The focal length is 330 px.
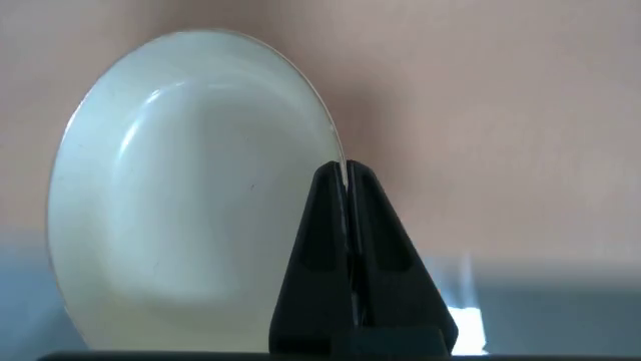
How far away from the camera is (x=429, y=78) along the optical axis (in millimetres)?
182

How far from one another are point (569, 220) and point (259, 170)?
157mm

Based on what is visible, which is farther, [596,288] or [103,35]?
[103,35]

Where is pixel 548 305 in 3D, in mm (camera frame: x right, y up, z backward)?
(116, -63, -164)

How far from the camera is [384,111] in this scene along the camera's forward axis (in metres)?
0.18

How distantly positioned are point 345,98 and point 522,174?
0.10 metres

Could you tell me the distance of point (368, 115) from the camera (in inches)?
7.27

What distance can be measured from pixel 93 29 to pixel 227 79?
0.13 meters

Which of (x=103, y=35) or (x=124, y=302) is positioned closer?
(x=124, y=302)

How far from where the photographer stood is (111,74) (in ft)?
0.52

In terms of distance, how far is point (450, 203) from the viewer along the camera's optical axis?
17.3cm

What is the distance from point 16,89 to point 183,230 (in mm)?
173

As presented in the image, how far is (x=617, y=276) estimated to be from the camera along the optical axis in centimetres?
15.8

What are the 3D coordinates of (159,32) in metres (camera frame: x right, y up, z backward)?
(-0.103, 0.096, -0.212)

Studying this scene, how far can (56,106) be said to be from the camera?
0.22 m

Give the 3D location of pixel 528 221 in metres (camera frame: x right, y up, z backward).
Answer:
(0.107, -0.021, -0.166)

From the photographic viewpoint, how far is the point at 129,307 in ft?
0.52

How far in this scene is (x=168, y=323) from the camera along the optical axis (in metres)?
0.16

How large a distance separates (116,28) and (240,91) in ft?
0.41

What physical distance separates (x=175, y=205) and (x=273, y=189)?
53 mm
